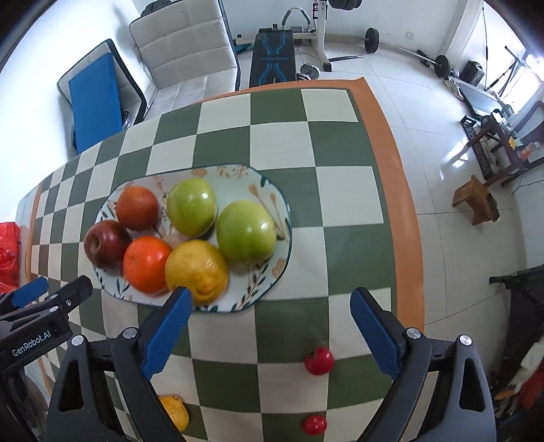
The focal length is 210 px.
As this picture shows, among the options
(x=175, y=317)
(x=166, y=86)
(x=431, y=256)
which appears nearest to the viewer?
(x=175, y=317)

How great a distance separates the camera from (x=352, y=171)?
233mm

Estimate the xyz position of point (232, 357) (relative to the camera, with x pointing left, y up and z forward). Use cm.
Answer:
(4.2, -14.1, 19.9)

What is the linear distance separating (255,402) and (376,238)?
0.777 feet

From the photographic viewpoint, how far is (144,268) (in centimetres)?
17.2

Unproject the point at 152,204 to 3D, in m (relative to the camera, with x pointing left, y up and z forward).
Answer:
(0.130, 0.029, 0.203)

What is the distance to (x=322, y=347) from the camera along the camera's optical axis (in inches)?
7.64

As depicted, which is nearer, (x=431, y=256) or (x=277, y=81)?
(x=431, y=256)

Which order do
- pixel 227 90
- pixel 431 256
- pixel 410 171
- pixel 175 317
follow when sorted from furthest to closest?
pixel 410 171
pixel 431 256
pixel 227 90
pixel 175 317

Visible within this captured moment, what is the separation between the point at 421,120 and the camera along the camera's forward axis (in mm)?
1042

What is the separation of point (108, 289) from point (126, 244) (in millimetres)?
68

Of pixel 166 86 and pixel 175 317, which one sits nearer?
pixel 175 317

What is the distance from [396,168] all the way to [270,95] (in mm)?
211

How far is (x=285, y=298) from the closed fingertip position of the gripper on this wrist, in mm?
88

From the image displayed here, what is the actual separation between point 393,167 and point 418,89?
1781mm

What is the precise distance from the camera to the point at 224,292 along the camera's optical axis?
20.1cm

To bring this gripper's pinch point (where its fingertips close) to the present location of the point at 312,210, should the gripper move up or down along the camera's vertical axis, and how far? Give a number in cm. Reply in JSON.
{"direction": "up", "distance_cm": 5.8}

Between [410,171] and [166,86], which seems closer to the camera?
[166,86]

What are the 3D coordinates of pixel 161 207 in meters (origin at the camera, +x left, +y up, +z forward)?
(0.136, 0.029, 0.236)

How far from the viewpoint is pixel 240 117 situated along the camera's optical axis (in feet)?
0.869

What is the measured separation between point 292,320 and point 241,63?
1.826 metres

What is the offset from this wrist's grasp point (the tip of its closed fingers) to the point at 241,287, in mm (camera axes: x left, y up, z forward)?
(30, -20, 73)

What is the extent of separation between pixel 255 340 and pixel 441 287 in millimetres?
1123

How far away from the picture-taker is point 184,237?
8.88 inches

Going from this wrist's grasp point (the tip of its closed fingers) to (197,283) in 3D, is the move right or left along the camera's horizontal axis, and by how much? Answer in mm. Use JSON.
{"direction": "left", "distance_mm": 59}

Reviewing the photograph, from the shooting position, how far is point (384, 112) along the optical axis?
3.508 feet

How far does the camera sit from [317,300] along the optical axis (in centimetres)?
20.6
